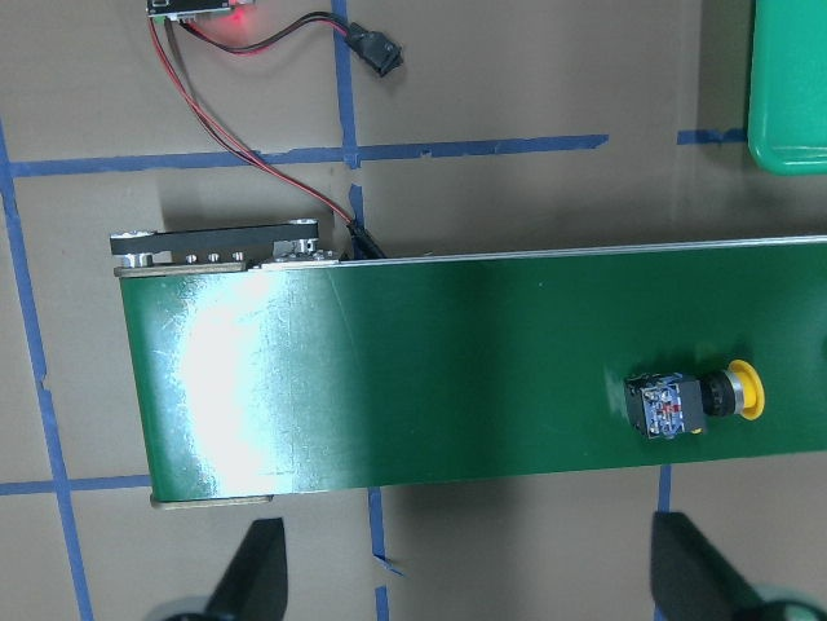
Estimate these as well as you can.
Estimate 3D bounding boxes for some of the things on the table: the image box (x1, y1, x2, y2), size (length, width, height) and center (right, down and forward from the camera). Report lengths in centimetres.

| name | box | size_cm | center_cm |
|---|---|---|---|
| black cable connector | [345, 22, 403, 76] | [4.0, 2.2, 1.5] | [-2.7, -17.6, 40.3] |

